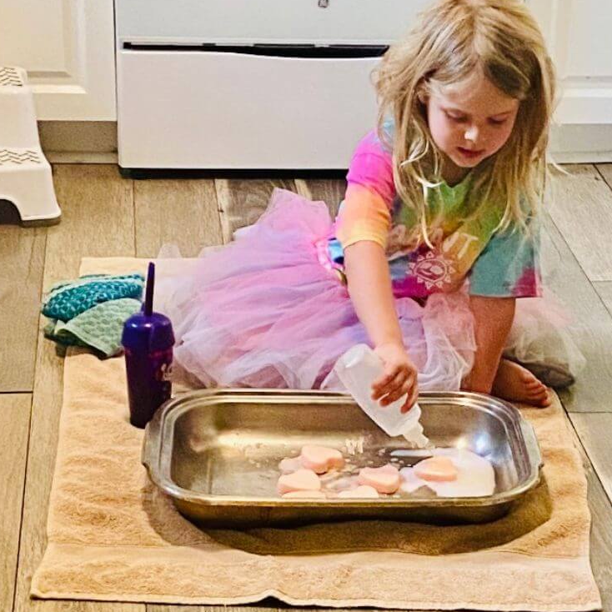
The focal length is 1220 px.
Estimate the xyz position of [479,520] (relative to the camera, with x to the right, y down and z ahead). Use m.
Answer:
(0.20, 0.25, 1.41)

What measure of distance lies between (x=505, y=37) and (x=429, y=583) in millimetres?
648

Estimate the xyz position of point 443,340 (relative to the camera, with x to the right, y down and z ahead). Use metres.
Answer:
(0.19, 0.05, 1.64)

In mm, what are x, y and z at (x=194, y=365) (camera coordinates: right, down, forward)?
(-154, 83, 1686)

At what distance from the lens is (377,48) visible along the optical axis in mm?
2359

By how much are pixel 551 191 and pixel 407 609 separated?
1.28 metres

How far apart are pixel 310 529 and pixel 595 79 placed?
4.61 feet

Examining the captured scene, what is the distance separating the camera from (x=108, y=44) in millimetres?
2334

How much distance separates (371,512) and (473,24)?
0.60 meters

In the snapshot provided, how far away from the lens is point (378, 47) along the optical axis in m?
2.35

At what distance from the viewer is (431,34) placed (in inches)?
59.5

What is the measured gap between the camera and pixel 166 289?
1857 millimetres

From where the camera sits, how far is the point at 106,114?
7.84ft

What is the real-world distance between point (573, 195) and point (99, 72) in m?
0.96

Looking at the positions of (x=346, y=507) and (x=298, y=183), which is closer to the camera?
(x=346, y=507)

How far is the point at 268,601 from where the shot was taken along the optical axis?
4.29 feet

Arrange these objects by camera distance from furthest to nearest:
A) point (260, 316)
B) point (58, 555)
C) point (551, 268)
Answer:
1. point (551, 268)
2. point (260, 316)
3. point (58, 555)

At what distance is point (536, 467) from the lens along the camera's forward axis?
1.42m

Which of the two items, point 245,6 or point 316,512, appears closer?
point 316,512

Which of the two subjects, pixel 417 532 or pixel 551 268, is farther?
pixel 551 268

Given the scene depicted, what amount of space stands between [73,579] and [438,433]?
0.52 meters

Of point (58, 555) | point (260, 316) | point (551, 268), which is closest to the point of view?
point (58, 555)

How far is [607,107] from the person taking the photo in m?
2.48
